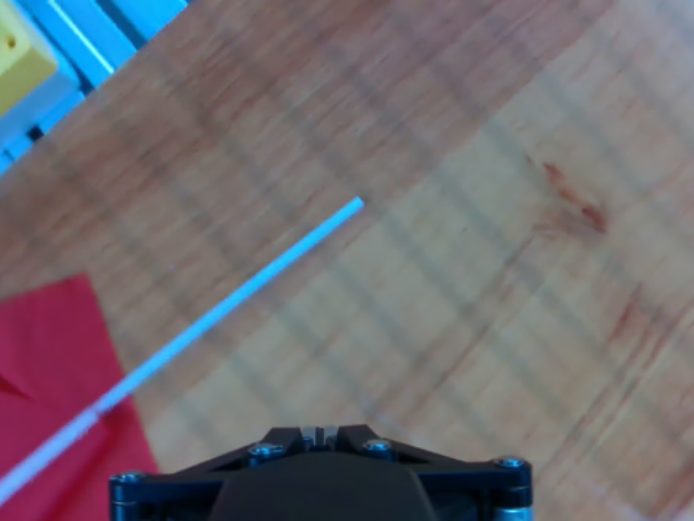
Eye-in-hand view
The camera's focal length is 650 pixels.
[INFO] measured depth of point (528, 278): 38.0cm.
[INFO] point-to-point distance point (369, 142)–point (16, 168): 20.5cm.
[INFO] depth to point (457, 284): 38.0cm.
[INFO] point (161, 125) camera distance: 37.6cm.
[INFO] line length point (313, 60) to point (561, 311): 20.4cm.
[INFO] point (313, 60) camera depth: 37.9cm.
